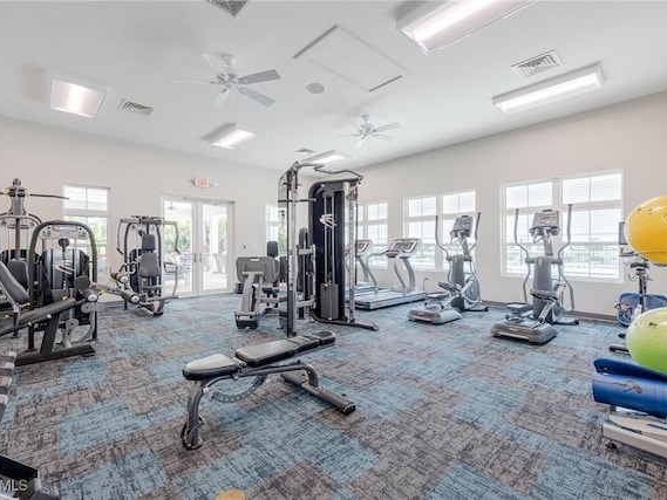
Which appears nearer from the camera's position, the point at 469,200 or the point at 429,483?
the point at 429,483

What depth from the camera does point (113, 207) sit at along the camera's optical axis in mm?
6454

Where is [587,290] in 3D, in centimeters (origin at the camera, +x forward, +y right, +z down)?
(558, 429, 69)

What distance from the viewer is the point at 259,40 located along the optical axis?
3.46m

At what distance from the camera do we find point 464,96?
4.93m

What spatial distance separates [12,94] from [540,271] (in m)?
8.23

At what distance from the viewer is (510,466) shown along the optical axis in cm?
183

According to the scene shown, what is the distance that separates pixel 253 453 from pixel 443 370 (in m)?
2.05

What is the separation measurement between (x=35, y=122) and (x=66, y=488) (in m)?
6.65

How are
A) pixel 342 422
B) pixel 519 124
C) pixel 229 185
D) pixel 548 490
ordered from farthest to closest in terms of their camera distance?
pixel 229 185 → pixel 519 124 → pixel 342 422 → pixel 548 490

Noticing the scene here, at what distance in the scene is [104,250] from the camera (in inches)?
251

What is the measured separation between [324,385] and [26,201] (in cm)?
646

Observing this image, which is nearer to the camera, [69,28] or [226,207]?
[69,28]

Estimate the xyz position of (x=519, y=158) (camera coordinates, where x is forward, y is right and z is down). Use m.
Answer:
(6.32, 3.59, -1.77)

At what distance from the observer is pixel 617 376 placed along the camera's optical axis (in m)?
2.35

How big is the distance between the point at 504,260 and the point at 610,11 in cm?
434

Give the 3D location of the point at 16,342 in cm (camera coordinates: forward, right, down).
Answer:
(394, -405, 118)

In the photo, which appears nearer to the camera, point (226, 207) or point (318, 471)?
point (318, 471)

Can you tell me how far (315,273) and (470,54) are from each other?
3589 millimetres

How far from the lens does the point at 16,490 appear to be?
53.4 inches

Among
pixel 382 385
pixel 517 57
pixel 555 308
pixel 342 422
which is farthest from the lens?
pixel 555 308

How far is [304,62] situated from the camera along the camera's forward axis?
3.92 meters

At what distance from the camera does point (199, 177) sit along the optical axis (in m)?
7.79
